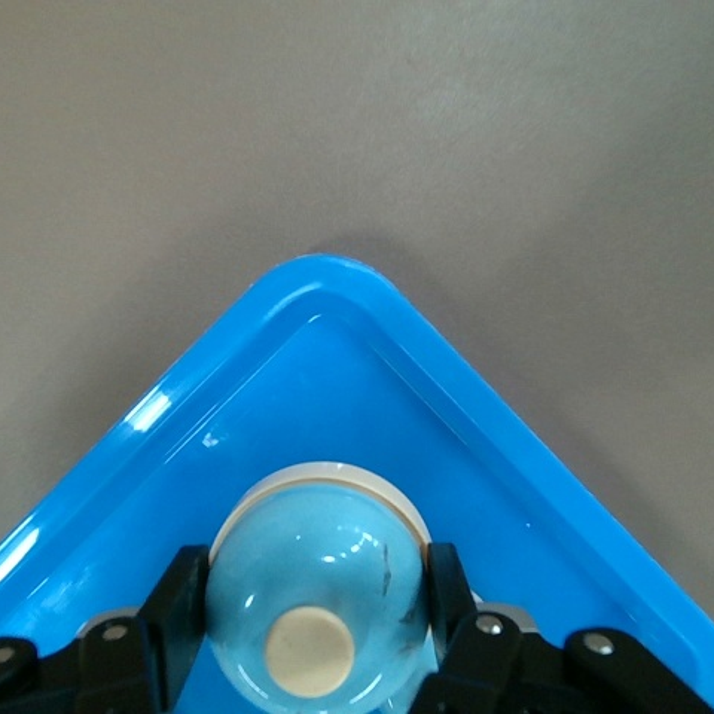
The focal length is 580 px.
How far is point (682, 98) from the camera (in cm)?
23.3
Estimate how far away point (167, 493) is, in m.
0.258
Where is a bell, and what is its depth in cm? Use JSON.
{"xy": [316, 580], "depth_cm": 12.6}
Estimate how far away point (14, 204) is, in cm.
24.8
